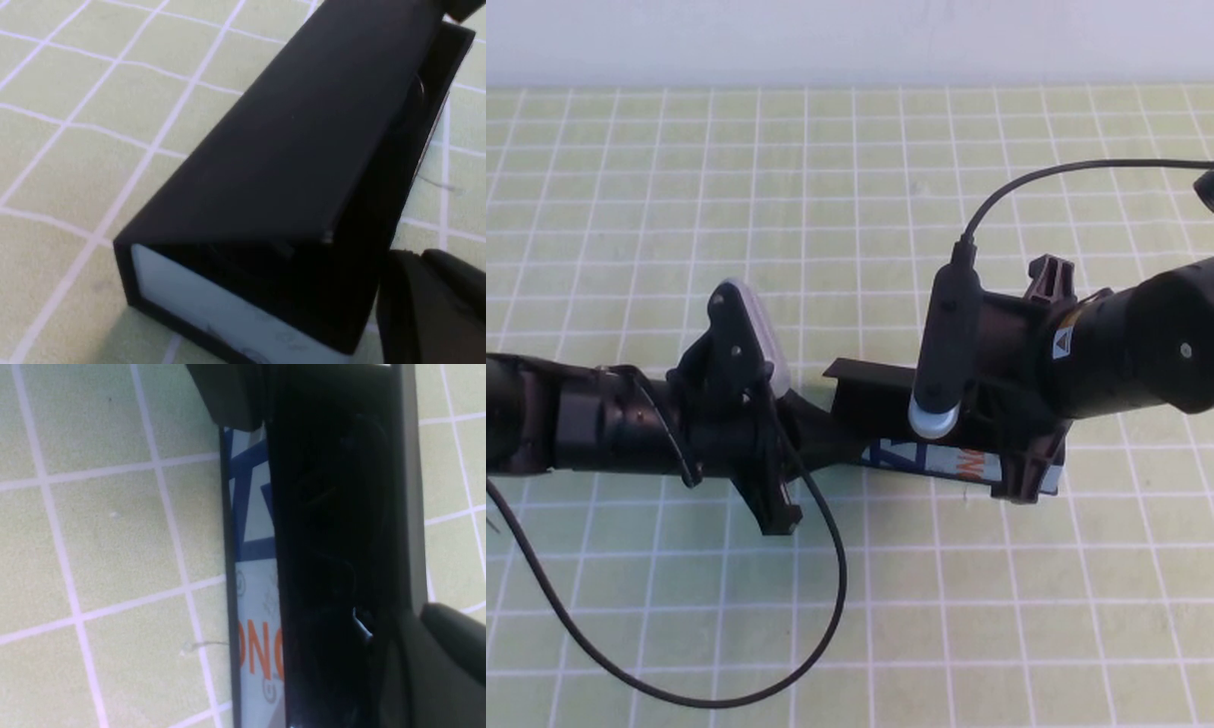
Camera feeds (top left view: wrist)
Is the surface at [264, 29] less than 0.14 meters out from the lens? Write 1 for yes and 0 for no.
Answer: 0
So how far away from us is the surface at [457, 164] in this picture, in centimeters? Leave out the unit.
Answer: 19.7
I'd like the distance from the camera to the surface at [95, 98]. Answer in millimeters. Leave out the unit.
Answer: 207
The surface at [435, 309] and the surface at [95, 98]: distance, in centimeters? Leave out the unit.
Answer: 16.9
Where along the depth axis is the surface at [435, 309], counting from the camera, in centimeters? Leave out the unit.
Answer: 8.9
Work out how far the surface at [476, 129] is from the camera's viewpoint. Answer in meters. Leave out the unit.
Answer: 0.210
